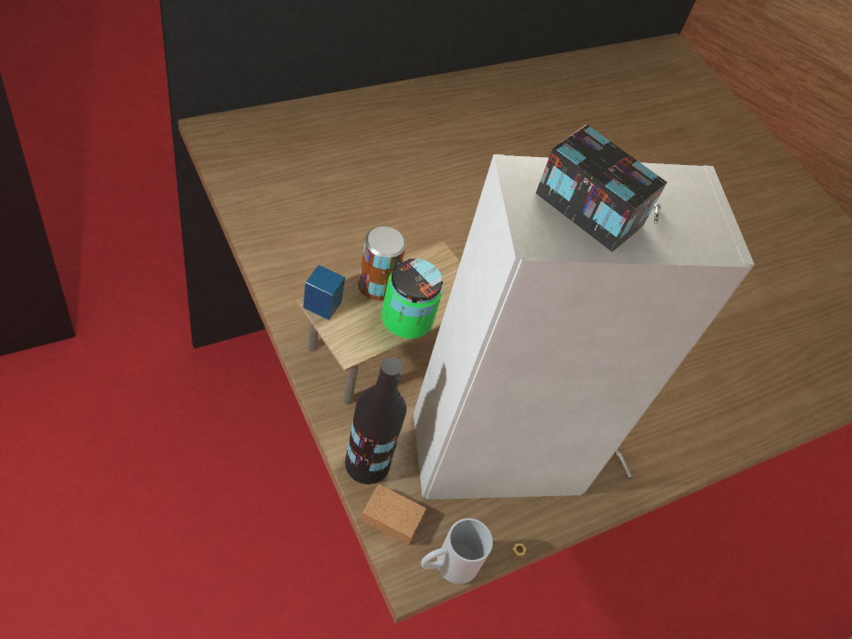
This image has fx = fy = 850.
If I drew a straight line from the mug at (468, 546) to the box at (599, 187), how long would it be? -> 2.3 ft.
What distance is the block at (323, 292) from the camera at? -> 4.4 ft.
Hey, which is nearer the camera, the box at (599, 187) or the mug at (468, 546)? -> The box.
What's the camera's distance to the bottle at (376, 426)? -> 4.1 ft.
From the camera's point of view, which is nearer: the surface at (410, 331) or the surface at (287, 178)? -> The surface at (410, 331).
